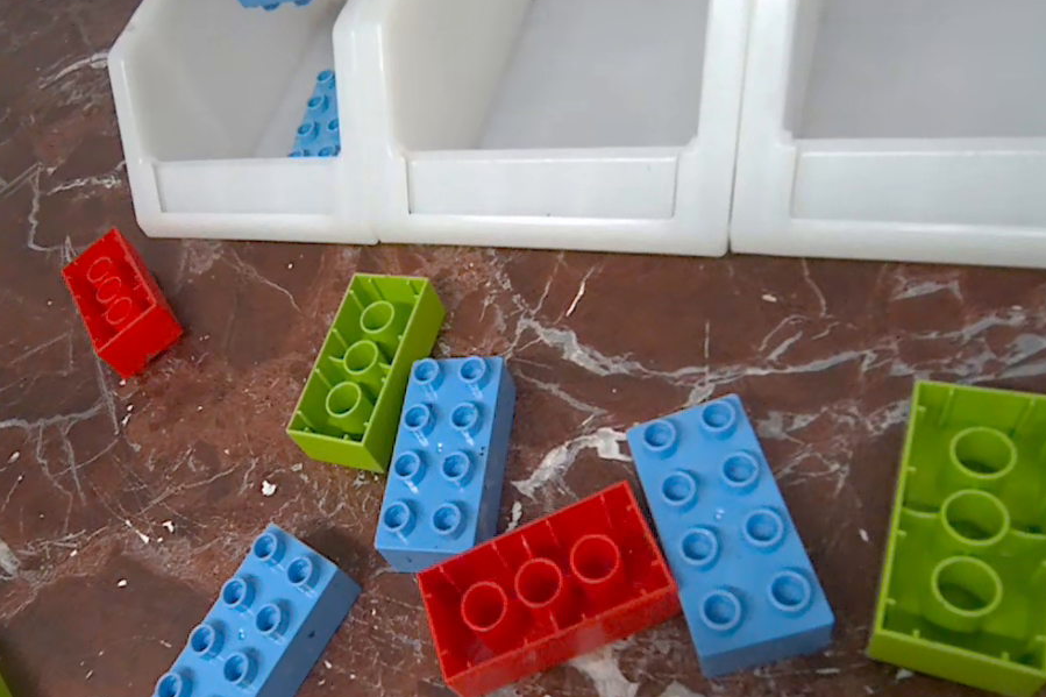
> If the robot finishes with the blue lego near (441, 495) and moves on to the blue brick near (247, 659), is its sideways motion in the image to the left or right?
left
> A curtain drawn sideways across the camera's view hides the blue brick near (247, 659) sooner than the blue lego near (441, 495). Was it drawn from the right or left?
left
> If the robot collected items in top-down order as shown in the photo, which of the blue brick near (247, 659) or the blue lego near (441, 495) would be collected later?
the blue brick
